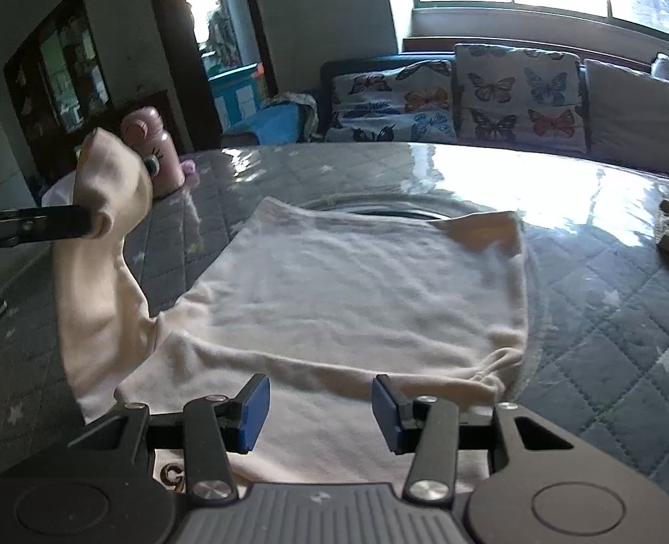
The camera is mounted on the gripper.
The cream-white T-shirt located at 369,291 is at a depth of 0.29 m.
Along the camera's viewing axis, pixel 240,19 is 3.43 m out.
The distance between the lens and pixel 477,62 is 1.42 m.
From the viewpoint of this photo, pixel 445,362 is 0.22 m away.
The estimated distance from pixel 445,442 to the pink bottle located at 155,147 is 0.60 m.
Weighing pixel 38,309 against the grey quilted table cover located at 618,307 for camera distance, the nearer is the grey quilted table cover located at 618,307.
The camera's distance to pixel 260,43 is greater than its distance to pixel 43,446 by 1.74 m.
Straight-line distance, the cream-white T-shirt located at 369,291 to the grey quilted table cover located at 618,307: 0.21 m.
